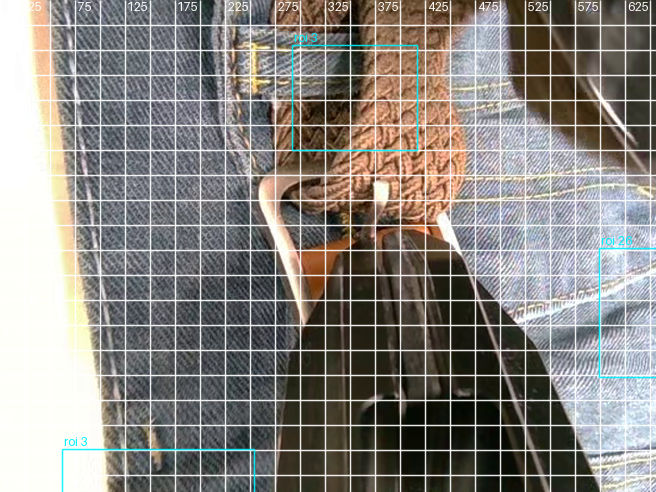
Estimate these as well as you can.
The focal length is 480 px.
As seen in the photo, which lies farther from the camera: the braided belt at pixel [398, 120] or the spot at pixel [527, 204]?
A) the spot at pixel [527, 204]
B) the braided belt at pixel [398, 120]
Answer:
A)
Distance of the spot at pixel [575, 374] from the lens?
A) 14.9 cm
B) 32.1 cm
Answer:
A)
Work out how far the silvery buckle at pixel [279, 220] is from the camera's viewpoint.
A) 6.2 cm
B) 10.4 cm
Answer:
B)
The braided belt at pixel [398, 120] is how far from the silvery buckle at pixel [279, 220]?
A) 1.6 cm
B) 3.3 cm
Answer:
B)
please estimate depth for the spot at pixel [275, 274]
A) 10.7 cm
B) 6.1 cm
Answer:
A)
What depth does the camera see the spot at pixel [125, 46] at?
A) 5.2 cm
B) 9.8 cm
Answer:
B)
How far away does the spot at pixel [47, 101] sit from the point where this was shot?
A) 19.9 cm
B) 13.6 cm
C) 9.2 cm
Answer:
C)
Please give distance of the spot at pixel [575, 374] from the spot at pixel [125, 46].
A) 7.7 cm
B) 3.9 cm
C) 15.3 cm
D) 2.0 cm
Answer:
C)
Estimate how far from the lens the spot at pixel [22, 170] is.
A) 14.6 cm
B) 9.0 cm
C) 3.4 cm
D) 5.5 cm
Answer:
B)
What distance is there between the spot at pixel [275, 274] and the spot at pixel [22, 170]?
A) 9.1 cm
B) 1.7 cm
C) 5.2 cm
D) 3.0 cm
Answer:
C)
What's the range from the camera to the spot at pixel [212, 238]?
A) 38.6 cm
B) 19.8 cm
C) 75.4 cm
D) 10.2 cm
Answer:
D)
